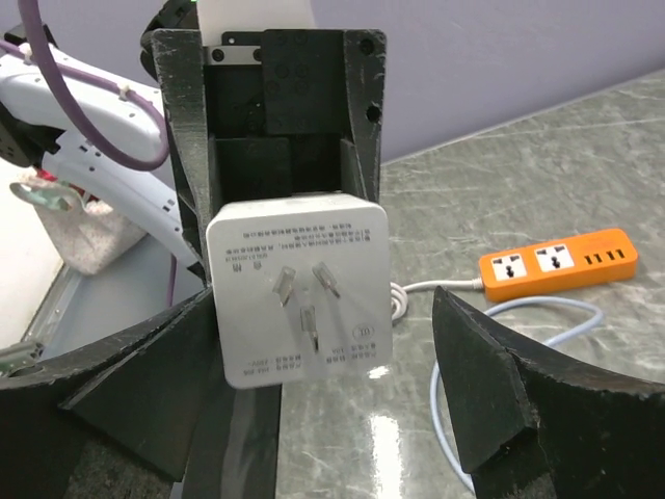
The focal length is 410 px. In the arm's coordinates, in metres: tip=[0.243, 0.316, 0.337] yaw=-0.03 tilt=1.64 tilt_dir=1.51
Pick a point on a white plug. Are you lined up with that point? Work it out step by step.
White plug: at (301, 264)
Where the gripper would land if lowered vertically: (325, 297)
Offset right in the picture ≈ 0.000 m
Offset up in the picture ≈ -0.001 m
Picture right, in the arm's axes = (cos(yaw), sin(yaw)) = (cos(-0.03), sin(-0.03)) = (1.000, -0.030)
Picture up, in the arm's axes = (-sin(yaw), cos(yaw)) = (0.030, 1.000)
Move = offset right · picture right + offset up · picture up = 0.000 · (1.000, -0.030) + (-0.001) · (0.030, 1.000) = (0.000, -0.001) m
Goal = tip + move = (0.243, 0.316) + (0.000, -0.001) = (0.243, 0.315) m
Distance to move = √(0.000² + (-0.001)²) = 0.001 m
Lined up (within 0.02 m)? 0.001 < 0.02, so yes
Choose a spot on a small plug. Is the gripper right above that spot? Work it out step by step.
Small plug: at (322, 272)
Where the gripper would land if lowered vertically: (325, 297)
Offset right in the picture ≈ 0.006 m
Offset up in the picture ≈ -0.003 m
Picture right, in the arm's axes = (cos(yaw), sin(yaw)) = (cos(-0.03), sin(-0.03)) = (1.000, -0.030)
Picture up, in the arm's axes = (-sin(yaw), cos(yaw)) = (0.030, 1.000)
Move = offset right · picture right + offset up · picture up = 0.006 · (1.000, -0.030) + (-0.003) · (0.030, 1.000) = (0.006, -0.003) m
Goal = tip + move = (0.243, 0.316) + (0.006, -0.003) = (0.249, 0.313) m
Distance to move = √(0.006² + (-0.003)²) = 0.007 m
Lined up (within 0.02 m)? 0.007 < 0.02, so yes
